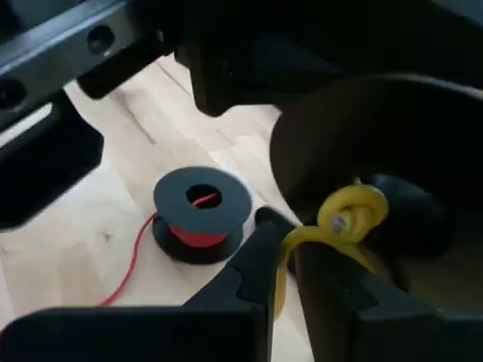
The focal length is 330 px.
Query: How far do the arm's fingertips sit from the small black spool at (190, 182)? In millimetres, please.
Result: 138 millimetres
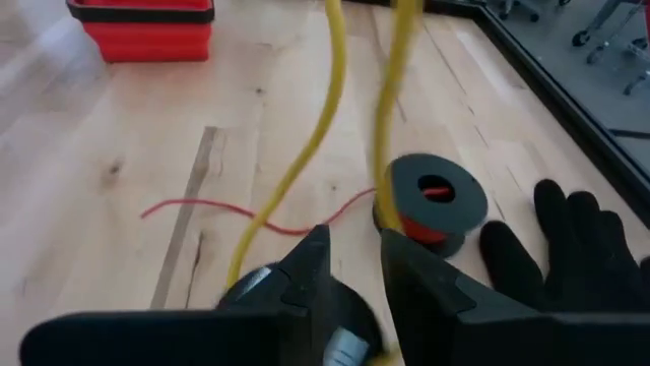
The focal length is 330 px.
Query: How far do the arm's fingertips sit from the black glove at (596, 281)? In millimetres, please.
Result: 186 millimetres
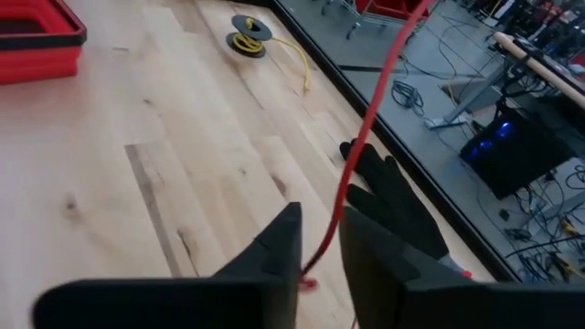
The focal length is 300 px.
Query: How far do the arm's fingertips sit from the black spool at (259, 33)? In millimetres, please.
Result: 429 millimetres
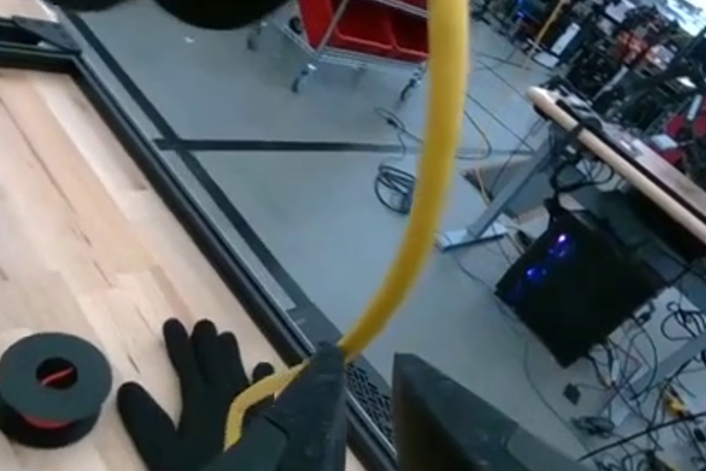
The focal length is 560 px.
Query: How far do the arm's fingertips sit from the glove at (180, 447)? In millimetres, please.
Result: 304 millimetres
